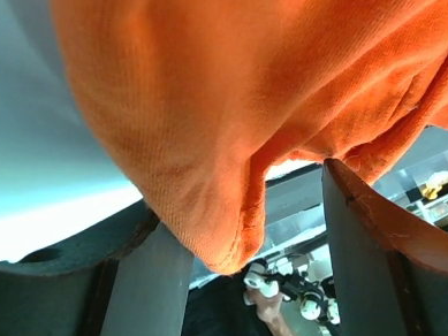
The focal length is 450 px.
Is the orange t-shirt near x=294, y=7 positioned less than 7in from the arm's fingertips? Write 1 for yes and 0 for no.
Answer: 1
